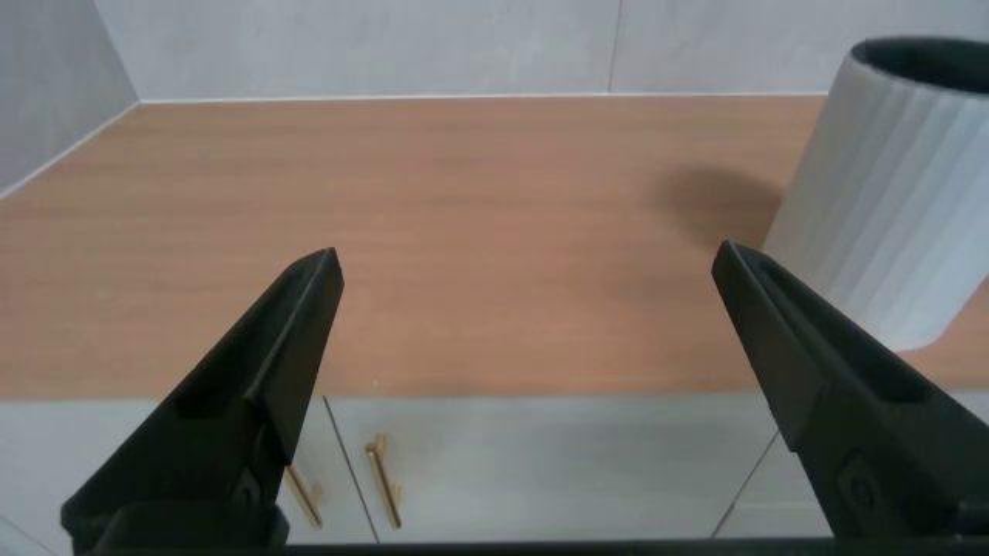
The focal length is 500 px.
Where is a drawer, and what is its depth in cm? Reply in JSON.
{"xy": [510, 468], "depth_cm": 44.9}
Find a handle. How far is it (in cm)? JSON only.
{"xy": [376, 447], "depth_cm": 41.2}
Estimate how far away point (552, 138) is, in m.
0.689
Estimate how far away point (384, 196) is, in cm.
56.2
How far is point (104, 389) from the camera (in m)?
0.359
